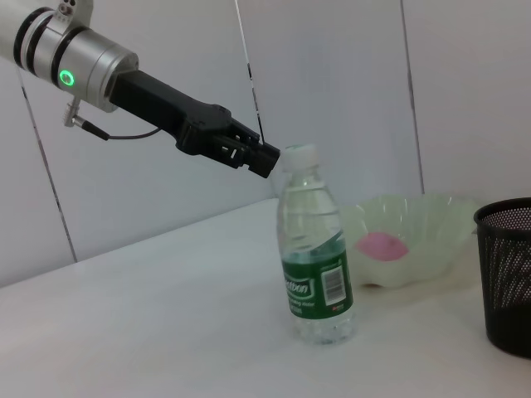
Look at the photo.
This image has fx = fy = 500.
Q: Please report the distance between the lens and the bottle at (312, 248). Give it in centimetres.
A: about 42.6 centimetres
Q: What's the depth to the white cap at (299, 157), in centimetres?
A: about 41.9 centimetres
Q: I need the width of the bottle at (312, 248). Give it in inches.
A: about 2.2 inches
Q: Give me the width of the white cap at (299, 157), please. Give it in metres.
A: about 0.021 metres
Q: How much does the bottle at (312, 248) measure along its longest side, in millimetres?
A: about 177 millimetres
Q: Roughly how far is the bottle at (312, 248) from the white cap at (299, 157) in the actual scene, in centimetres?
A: about 7.7 centimetres
